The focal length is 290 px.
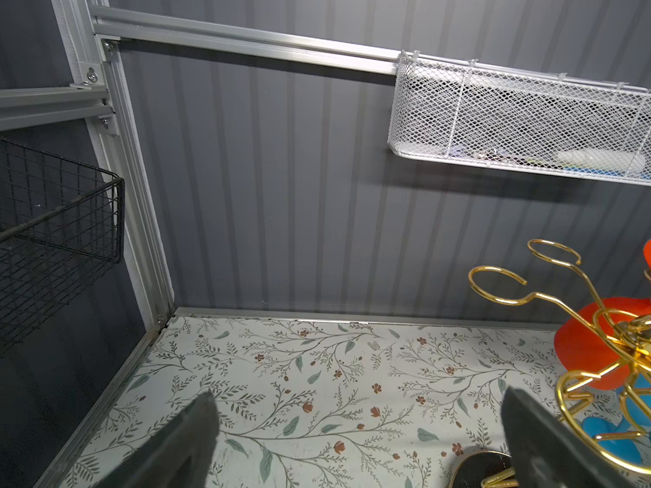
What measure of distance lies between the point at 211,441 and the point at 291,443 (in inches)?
15.03

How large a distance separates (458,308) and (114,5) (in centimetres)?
77.2

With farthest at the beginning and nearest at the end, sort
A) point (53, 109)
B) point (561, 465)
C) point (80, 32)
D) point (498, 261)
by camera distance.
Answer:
point (498, 261) → point (80, 32) → point (53, 109) → point (561, 465)

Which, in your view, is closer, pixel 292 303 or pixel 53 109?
pixel 53 109

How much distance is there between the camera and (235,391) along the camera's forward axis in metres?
0.487

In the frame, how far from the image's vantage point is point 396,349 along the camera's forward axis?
559 millimetres

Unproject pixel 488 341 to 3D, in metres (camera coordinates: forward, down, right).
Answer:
(0.577, 0.192, 0.345)

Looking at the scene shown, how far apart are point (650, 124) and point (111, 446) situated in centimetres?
81.2

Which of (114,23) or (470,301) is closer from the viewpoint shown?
(114,23)

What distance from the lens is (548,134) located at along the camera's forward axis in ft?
1.235

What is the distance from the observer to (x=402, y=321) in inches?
24.39

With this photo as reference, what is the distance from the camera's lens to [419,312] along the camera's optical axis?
0.659 metres

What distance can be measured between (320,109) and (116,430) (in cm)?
52.3

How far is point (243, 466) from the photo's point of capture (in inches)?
15.65

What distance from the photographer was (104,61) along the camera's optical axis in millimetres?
448

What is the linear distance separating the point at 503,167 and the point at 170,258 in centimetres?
61.4

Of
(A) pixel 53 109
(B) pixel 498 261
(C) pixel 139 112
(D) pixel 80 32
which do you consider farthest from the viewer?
(B) pixel 498 261

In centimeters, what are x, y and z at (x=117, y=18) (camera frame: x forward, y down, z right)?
(42.5, -28.2, -27.4)

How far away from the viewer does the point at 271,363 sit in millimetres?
531

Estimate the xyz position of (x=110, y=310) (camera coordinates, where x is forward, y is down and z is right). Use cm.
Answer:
(54.2, 10.4, -35.8)

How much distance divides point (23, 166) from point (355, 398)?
519mm

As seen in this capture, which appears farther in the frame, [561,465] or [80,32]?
[80,32]

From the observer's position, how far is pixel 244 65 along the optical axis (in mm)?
455
